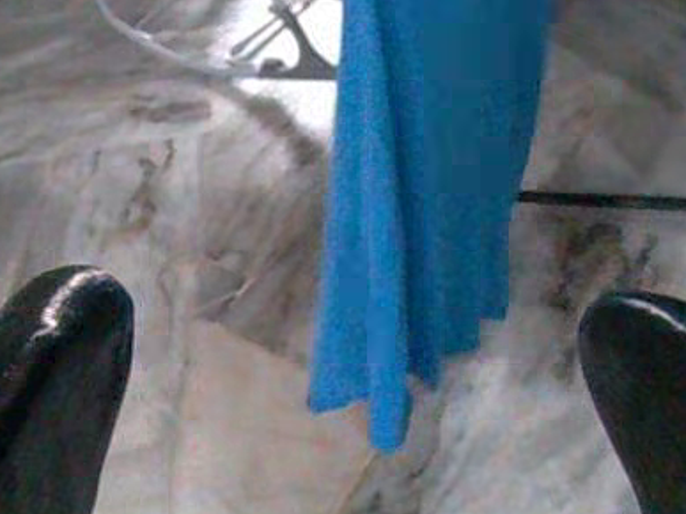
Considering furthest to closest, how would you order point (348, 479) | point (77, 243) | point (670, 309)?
point (77, 243), point (348, 479), point (670, 309)

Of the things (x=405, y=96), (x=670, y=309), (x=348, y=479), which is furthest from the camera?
(x=348, y=479)

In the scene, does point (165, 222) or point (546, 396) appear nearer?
point (546, 396)

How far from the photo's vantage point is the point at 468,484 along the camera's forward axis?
0.791 m

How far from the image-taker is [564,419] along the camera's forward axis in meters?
0.833

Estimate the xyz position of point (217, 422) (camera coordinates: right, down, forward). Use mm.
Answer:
(-155, 204, 868)

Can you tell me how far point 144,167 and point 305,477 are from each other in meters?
0.635

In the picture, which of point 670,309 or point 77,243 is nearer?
point 670,309

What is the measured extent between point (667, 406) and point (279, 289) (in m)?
0.924

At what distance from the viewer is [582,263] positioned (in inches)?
38.65

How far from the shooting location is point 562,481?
78.6 cm

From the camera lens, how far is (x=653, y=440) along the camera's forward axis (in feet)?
0.282

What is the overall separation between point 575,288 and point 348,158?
1.993 ft

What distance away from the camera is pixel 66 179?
120.3 centimetres

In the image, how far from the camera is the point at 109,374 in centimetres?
9.0

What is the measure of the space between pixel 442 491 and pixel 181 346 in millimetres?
388

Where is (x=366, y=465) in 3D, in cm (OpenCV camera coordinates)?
(2.6, 24.0, 81.7)

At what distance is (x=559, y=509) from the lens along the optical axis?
30.15 inches

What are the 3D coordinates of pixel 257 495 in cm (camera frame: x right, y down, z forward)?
(-9.8, 27.2, 80.4)

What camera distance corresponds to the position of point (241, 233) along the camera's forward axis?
3.537 ft

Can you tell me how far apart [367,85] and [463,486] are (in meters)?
0.537

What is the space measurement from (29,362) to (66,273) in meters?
0.022

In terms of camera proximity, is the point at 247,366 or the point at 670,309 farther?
the point at 247,366
